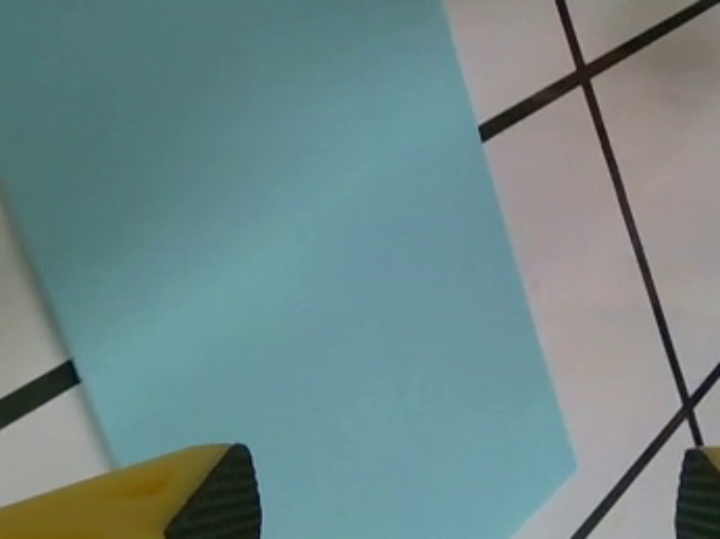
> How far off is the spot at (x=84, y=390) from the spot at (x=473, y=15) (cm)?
About 10.9 centimetres apart.
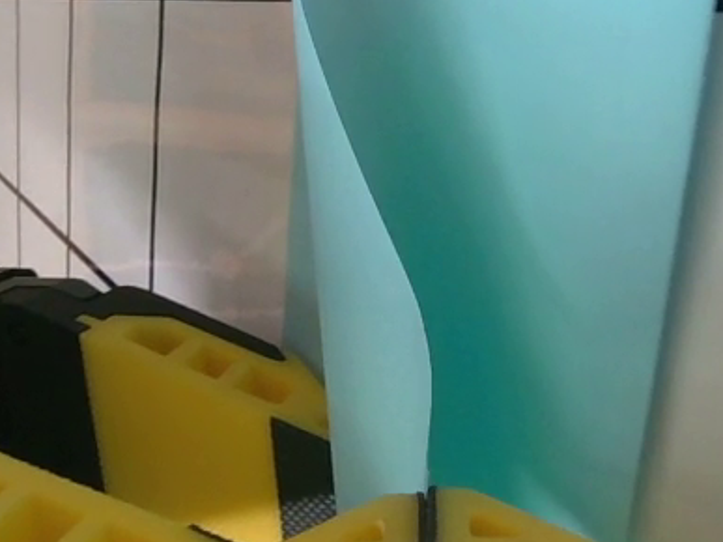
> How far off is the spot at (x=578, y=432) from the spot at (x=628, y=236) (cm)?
About 2.8 centimetres apart.
